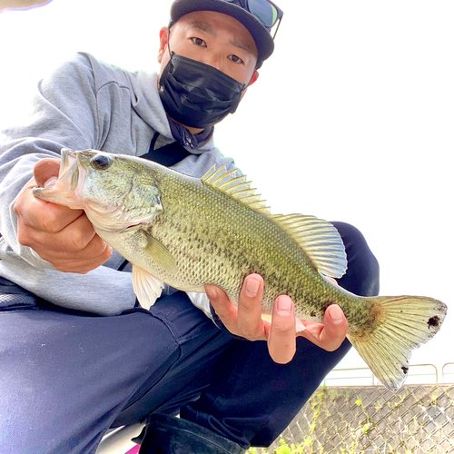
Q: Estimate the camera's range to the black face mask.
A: Somewhere near 71.5 centimetres.
